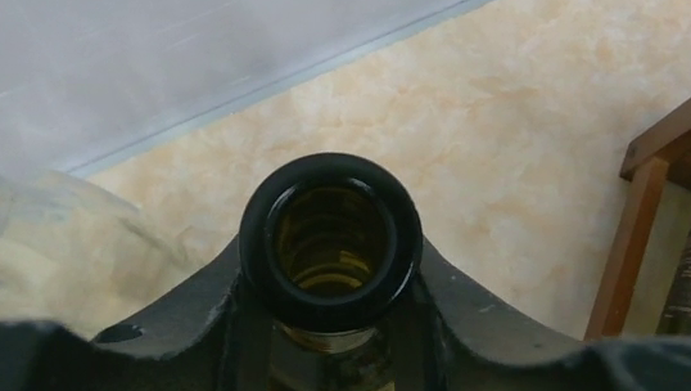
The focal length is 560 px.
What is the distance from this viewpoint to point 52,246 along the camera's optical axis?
170 mm

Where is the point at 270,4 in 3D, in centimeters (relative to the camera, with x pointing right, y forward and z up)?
(-5.0, 35.5, 12.5)

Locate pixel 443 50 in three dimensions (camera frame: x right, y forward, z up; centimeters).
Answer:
(7.6, 42.9, 11.3)

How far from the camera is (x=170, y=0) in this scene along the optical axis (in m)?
0.311

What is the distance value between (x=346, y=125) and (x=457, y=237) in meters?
0.113

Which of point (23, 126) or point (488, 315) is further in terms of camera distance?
point (23, 126)

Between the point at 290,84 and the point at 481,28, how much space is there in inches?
6.21

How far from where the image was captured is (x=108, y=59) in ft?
1.080

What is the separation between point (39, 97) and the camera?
32.9cm

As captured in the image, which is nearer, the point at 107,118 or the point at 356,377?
the point at 356,377

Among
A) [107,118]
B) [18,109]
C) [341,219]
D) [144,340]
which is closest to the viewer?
[144,340]

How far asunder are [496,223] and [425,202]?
0.166ft

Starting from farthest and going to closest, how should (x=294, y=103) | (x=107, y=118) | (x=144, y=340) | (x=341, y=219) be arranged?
1. (x=294, y=103)
2. (x=107, y=118)
3. (x=341, y=219)
4. (x=144, y=340)

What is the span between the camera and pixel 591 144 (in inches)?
16.13

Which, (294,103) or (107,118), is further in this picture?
(294,103)

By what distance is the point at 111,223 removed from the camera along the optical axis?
192 mm

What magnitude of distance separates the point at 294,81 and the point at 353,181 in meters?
0.328

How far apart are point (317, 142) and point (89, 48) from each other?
16.4cm

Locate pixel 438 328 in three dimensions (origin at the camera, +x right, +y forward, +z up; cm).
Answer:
(1.3, 7.8, -1.8)

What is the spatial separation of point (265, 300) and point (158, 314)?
0.018m

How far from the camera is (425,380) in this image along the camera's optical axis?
0.078 metres

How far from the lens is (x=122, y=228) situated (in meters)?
0.198

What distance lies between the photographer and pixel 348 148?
15.90 inches
